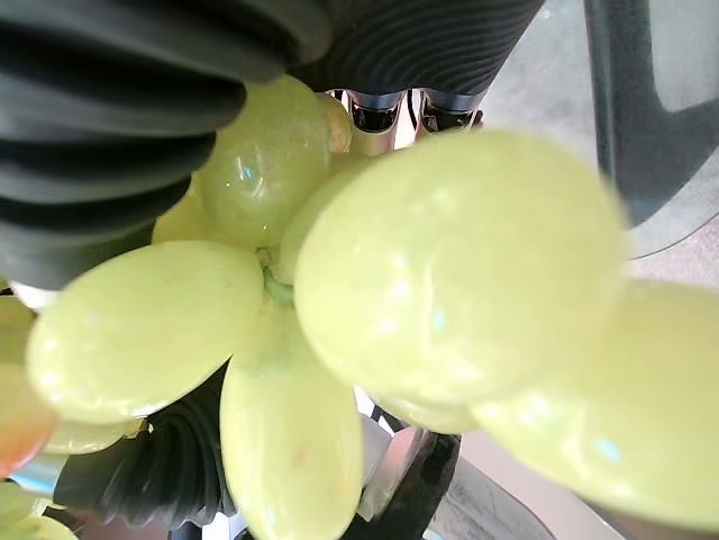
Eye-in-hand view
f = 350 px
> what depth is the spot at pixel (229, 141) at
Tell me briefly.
Looks like 0.066 metres.
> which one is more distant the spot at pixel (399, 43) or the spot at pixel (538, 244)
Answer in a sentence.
The spot at pixel (399, 43) lies farther out.
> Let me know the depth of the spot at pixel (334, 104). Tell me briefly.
0.088 metres, roughly.
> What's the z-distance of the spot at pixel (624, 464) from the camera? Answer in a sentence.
The spot at pixel (624, 464) sits about 0.044 metres away.
